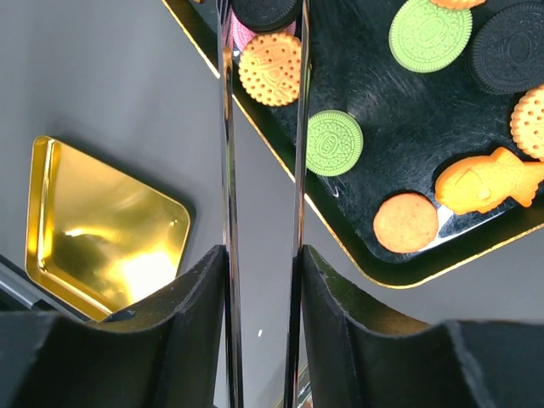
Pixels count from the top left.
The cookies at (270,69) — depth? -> 22.0 cm
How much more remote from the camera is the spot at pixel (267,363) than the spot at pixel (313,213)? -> 5.7 cm
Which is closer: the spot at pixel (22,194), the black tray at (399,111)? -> the black tray at (399,111)
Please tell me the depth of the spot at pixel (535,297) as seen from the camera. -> 22.7 cm
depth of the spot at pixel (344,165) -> 23.0 cm
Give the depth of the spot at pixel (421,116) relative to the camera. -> 21.5 cm
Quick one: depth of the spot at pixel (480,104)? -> 20.3 cm
